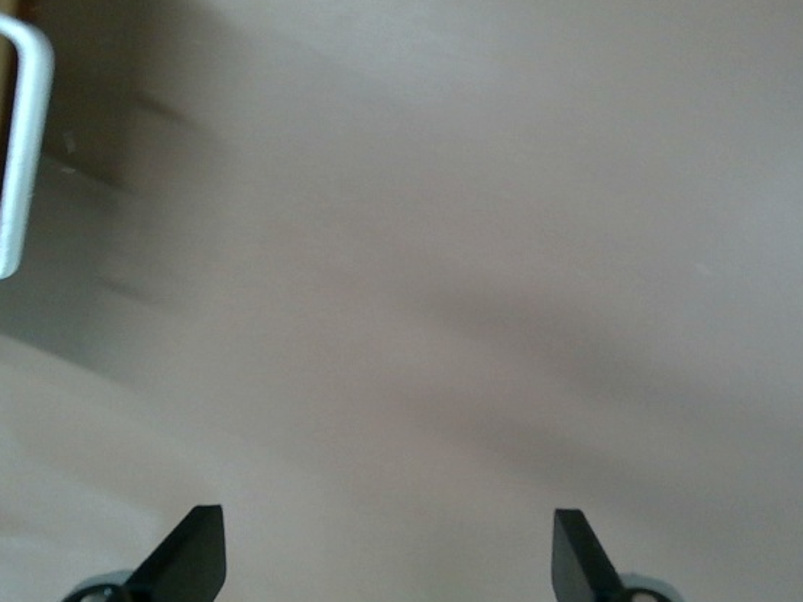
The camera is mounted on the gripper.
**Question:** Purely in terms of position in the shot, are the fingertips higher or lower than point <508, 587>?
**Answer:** higher

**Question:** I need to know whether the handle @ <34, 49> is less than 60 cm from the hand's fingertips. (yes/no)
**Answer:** yes

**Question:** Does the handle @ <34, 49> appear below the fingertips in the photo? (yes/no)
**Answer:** no

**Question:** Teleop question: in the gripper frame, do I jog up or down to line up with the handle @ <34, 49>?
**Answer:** up

